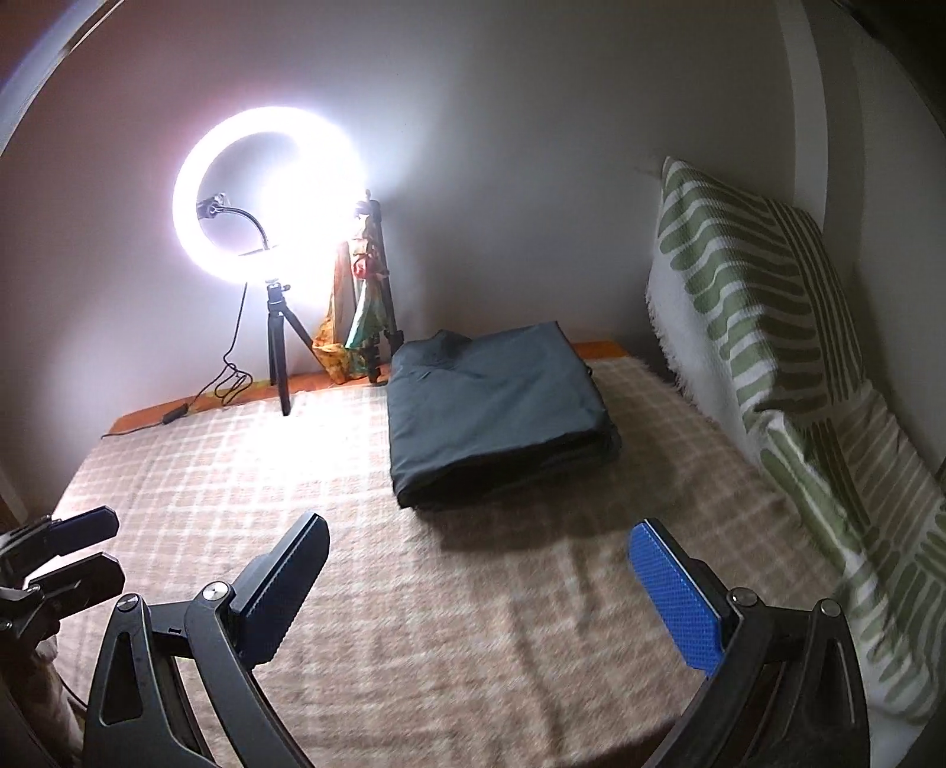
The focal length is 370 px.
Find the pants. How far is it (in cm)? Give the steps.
Location: (497, 407)
Endpoints: (388, 437), (591, 372)
Span in the image = sqrt((591 - 388)^2 + (437 - 372)^2) = 213 px
Physical span ≈ 23.3 cm
Distance = focal length * physical span / span in the image = 370 * 23.3 / 213 = 40.5 cm
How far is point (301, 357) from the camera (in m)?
0.602
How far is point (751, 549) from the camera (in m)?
0.271
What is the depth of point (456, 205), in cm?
56.7
